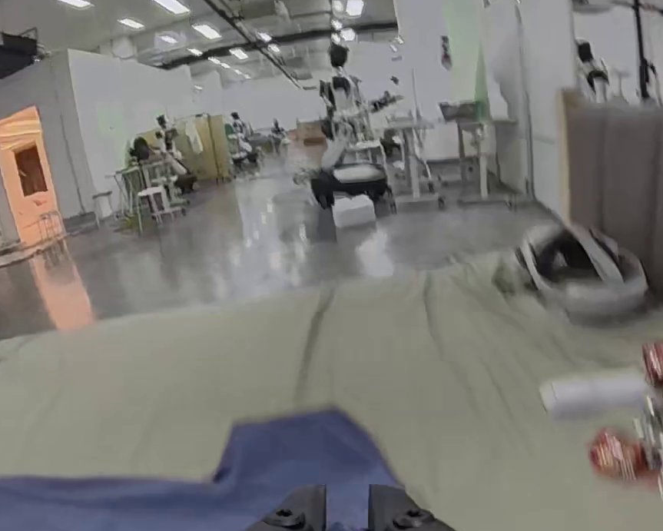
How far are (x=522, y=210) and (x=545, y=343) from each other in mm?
2999

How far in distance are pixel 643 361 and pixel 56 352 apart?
3.754 ft

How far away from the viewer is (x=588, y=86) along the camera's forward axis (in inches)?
160.23

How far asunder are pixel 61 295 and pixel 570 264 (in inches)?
146.84

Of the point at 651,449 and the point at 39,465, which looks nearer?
the point at 651,449

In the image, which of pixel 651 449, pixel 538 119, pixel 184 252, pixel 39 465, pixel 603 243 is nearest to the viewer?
pixel 651 449

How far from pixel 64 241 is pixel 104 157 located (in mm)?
1635

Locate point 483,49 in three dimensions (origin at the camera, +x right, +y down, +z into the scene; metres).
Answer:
(1.276, -1.879, 3.345)

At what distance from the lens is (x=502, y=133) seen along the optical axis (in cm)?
379.5

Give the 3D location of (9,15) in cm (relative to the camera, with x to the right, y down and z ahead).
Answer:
(-534.0, -433.6, 529.3)

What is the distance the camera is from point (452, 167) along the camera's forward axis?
547.1 centimetres

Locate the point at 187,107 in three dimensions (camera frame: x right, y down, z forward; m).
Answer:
(-2.525, -2.832, 7.215)

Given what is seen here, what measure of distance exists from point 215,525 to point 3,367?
2.695ft

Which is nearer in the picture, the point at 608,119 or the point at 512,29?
the point at 608,119

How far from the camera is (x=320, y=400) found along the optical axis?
57.5cm

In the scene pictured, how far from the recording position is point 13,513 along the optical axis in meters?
0.403

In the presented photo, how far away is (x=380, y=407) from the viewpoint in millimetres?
539

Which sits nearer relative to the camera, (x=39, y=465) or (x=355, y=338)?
(x=39, y=465)

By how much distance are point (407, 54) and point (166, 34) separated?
436.2 centimetres

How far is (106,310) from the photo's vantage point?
2.700 meters

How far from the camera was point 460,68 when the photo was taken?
3.818m

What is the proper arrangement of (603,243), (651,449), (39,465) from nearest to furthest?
(651,449) < (39,465) < (603,243)

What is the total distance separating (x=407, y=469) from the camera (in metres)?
0.427
